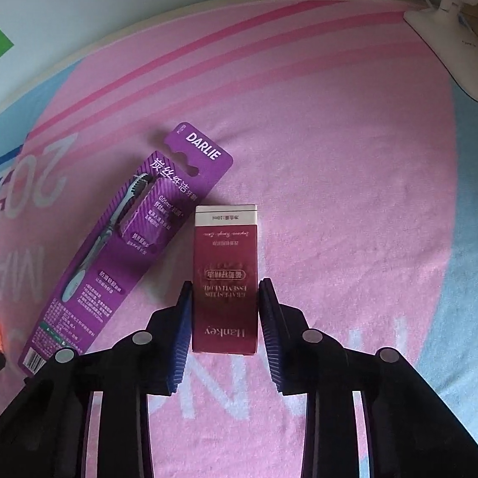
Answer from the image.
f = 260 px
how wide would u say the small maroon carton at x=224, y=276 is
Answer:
Looks like 0.028m.
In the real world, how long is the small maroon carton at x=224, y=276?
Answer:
I'd guess 0.067m.
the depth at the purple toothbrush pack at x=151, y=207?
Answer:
About 0.142m from the camera.
